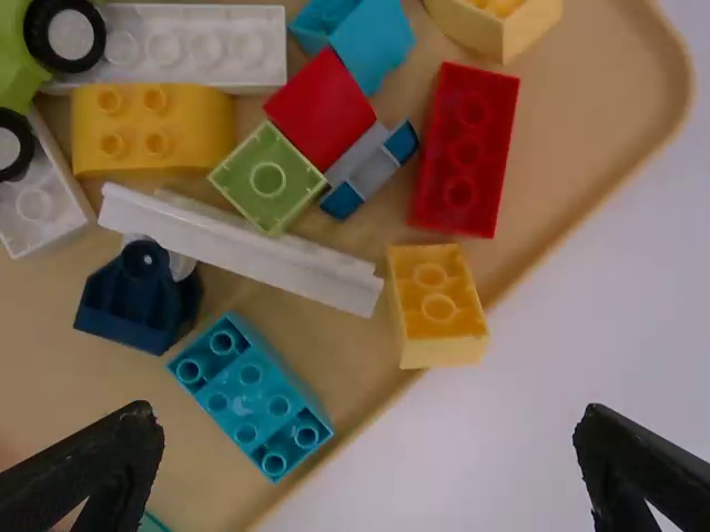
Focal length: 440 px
Q: Making a two-panel strip of the teal block seen at x=250, y=397 and the small yellow block seen at x=437, y=308 arranged as they are in the photo, which panel goes on the left, the teal block seen at x=250, y=397 or the small yellow block seen at x=437, y=308?
A: the teal block
Q: To slide the rounded yellow block seen at x=152, y=125 toward the small yellow block seen at x=437, y=308, which way should I push it, right or left, from the camera's view?
A: right
Q: Sweeping a vertical line from the image's left edge toward its right, would it reach the teal block seen at x=250, y=397 before the red block seen at x=466, y=150?
A: yes
Q: Spin the picture a full turn in its own plane. Which side of the red block seen at x=466, y=150 is the rounded yellow block seen at x=152, y=125 on then, right or left?
A: left
